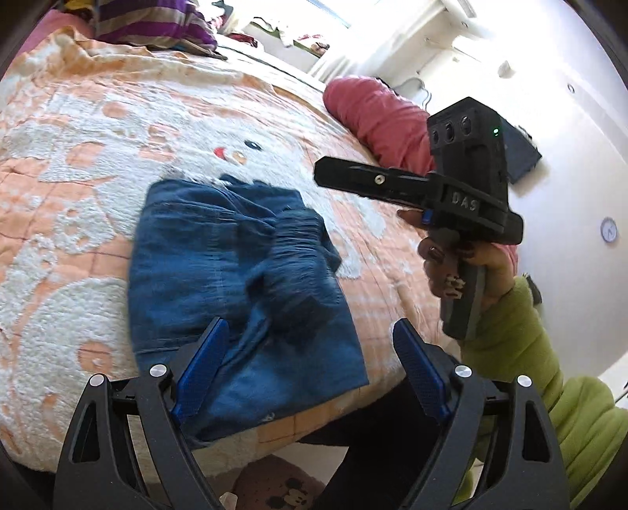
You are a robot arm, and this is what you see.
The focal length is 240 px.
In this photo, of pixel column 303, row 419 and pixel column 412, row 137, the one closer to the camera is pixel column 303, row 419.
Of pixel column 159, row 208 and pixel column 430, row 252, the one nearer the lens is pixel column 159, row 208.
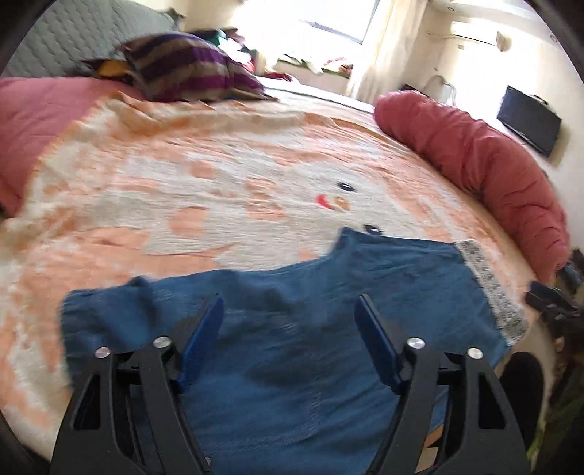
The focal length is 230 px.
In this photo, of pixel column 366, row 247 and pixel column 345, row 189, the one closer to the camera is pixel column 366, row 247.
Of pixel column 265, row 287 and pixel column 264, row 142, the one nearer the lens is pixel column 265, row 287.
